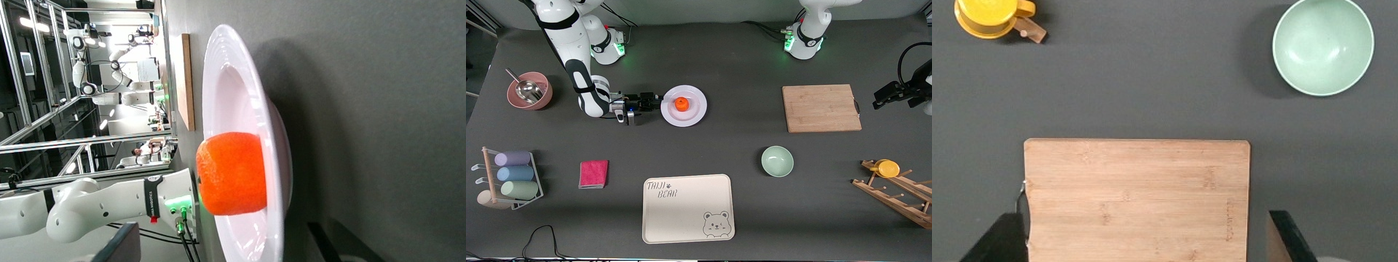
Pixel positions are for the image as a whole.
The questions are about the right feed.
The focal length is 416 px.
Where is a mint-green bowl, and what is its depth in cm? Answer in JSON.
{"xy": [1322, 45], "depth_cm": 58.8}
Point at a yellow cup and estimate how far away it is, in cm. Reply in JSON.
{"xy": [988, 4], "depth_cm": 48.9}
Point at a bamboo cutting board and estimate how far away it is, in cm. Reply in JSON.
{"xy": [1137, 214], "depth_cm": 61.7}
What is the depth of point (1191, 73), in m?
0.606
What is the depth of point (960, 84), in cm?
60.8
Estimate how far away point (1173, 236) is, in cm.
62.1
